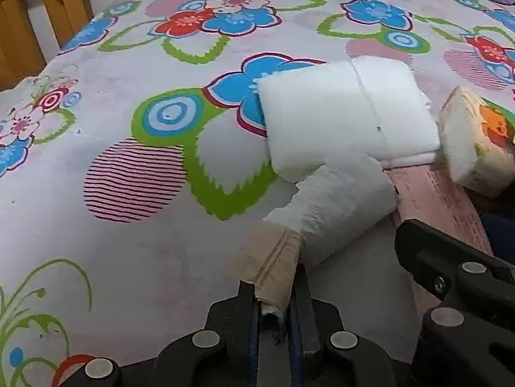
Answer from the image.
How wide should I open the fingers to get around the white roll near (335,205)?
3.0 centimeters
Compute the depth of the white roll near (335,205) in camera coordinates.
12.4 centimeters
